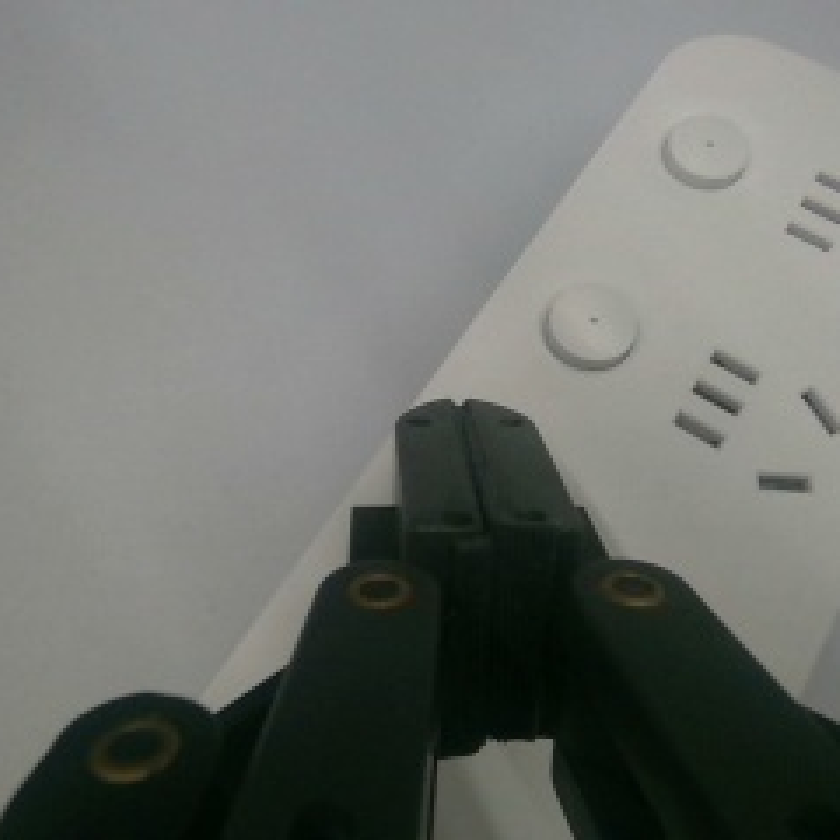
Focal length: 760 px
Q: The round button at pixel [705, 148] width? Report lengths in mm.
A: 14
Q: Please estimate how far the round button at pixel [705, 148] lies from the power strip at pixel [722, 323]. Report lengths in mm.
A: 34
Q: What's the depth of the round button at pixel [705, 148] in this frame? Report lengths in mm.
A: 133
